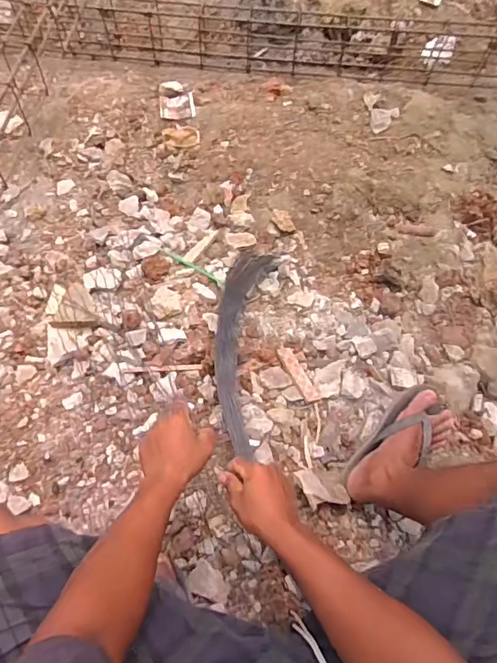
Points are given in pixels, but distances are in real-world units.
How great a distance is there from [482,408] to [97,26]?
1.755 metres

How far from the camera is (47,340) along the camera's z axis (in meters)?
1.088

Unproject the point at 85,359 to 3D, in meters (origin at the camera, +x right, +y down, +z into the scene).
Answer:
(-0.358, 0.060, 1.051)

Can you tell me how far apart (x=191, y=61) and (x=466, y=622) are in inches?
71.79

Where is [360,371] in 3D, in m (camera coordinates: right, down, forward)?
(0.244, 0.088, 1.046)

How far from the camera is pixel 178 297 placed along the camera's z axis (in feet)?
3.690

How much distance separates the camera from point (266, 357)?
3.412 feet

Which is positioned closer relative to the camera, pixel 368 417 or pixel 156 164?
pixel 368 417

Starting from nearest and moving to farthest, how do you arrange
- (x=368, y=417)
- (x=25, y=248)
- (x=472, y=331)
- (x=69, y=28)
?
1. (x=368, y=417)
2. (x=472, y=331)
3. (x=25, y=248)
4. (x=69, y=28)

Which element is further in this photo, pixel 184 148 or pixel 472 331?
pixel 184 148

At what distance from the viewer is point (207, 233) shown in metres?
1.253

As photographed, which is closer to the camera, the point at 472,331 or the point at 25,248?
the point at 472,331

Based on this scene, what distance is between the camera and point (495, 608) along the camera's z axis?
1.540 ft

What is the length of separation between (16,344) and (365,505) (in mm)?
824

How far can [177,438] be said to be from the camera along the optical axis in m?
0.662

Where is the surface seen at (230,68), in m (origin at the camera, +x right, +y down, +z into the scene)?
(-0.064, -0.940, 1.713)

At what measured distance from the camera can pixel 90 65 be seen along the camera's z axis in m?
1.706

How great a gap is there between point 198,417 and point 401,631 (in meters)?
0.583

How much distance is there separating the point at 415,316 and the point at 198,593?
29.84 inches

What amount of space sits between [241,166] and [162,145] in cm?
25.6

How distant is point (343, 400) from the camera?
39.73 inches

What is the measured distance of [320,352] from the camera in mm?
1078

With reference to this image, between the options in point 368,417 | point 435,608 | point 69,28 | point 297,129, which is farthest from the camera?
point 69,28
